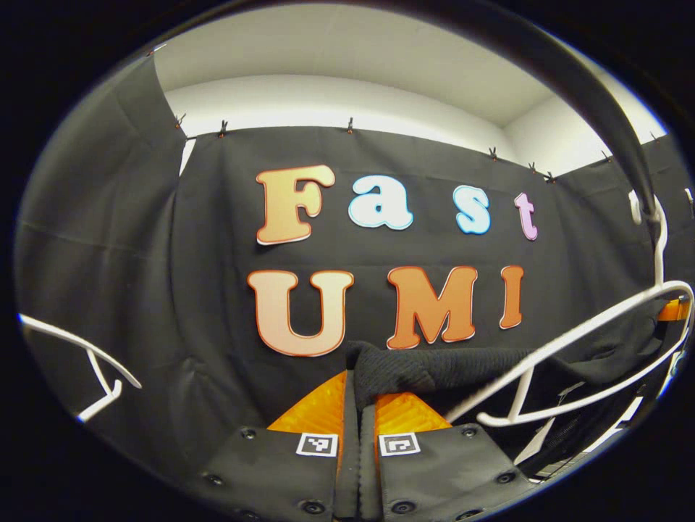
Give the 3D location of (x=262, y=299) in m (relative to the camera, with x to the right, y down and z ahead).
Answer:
(-0.251, 0.125, 0.640)

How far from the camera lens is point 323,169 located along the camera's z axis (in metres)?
0.784

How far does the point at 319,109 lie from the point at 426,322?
6.255ft

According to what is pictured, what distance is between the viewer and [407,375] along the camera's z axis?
116 millimetres

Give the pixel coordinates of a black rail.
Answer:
(591, 94)

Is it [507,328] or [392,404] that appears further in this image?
[507,328]

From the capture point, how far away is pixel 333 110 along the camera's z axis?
5.067 ft

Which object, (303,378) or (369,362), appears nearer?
(369,362)

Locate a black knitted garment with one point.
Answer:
[446, 370]

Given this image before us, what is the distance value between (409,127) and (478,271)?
1598 mm

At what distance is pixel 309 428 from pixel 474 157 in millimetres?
1293

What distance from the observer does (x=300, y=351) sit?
0.626 meters

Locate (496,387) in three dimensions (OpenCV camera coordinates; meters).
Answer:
(0.119, 0.116, 0.132)

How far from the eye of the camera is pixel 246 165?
29.31 inches

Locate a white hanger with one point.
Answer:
(591, 326)

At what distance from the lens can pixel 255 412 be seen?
603 millimetres

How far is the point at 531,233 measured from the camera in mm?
863

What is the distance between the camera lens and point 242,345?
63.5 cm

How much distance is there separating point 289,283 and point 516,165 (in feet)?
4.706

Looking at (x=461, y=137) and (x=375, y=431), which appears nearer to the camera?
(x=375, y=431)
